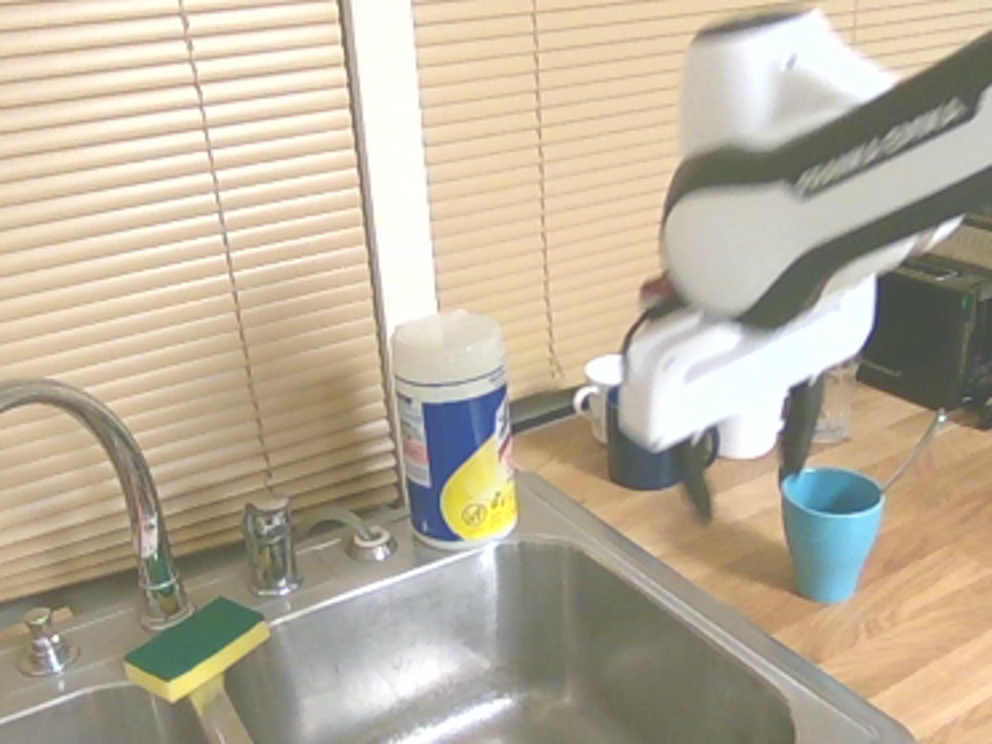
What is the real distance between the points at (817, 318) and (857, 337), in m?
0.047
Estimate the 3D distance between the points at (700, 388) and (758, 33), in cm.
22.4
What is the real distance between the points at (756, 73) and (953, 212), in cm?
18.9
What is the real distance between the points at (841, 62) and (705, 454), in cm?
27.7
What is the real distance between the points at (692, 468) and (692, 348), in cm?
11.1
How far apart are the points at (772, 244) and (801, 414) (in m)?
0.299
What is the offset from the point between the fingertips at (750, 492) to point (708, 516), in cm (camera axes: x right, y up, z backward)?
-3.8, -1.5, 2.6
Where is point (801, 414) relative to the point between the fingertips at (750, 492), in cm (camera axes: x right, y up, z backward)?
3.2, 5.8, 2.1
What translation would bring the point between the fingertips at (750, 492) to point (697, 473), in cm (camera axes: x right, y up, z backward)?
-5.0, 1.8, 5.0
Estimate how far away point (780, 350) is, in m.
0.722
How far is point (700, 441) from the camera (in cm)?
73.0
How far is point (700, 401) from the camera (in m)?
0.703
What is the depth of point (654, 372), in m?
0.673
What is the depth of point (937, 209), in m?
0.444
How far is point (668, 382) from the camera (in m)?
0.681
